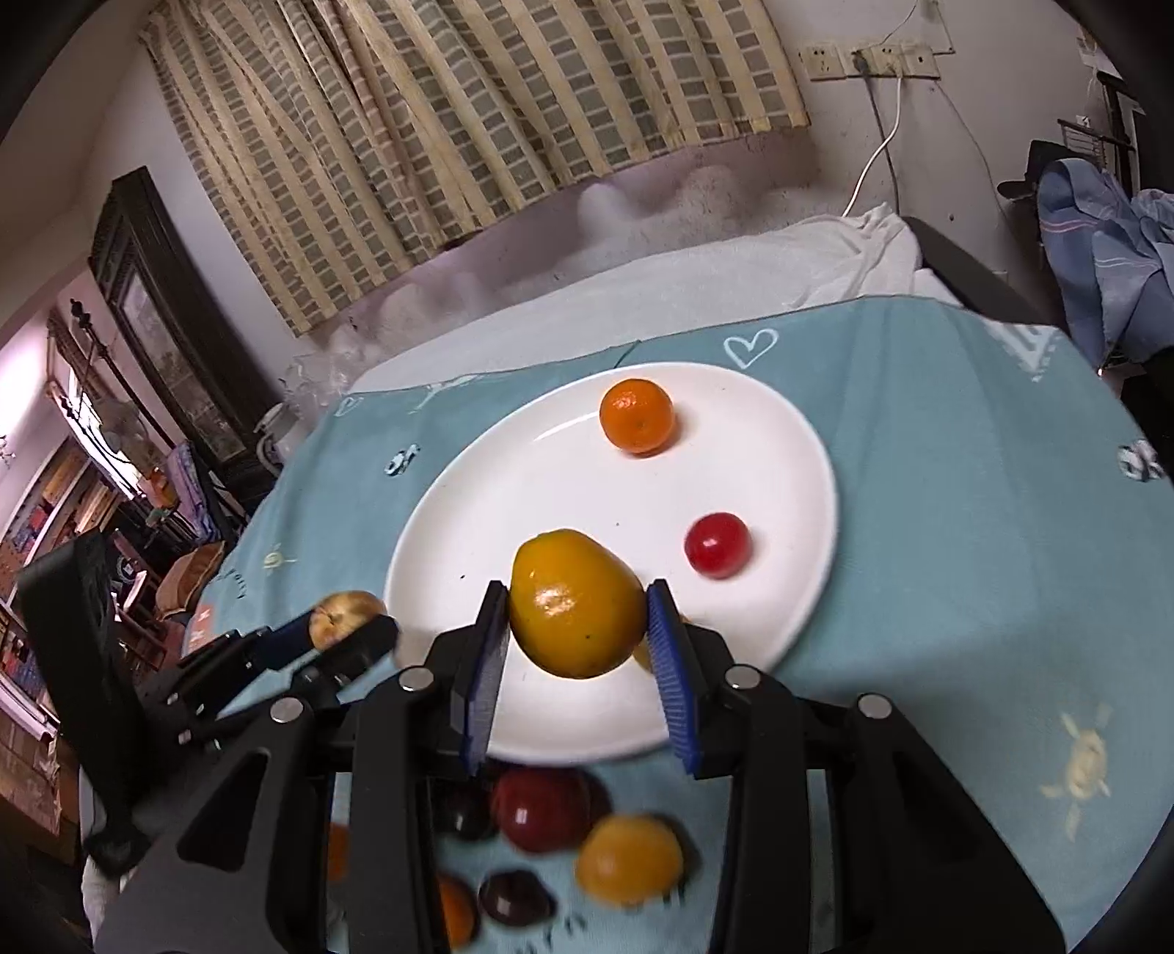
Prompt: What's the minimum gripper opening that fits around the orange-yellow fruit located at x=577, y=601?
Response: My estimate is 0.03 m.

Prompt: Report the point-to-point distance between the yellow-orange fruit located at x=630, y=859 and the red plum located at x=539, y=807.
Response: ~0.04 m

Prompt: Say the depth of the orange-yellow fruit located at x=577, y=601.
Response: Its depth is about 0.11 m.

Prompt: Looking at this photo, what's the depth of the yellow-orange fruit located at x=630, y=859?
Response: Somewhere near 0.11 m.

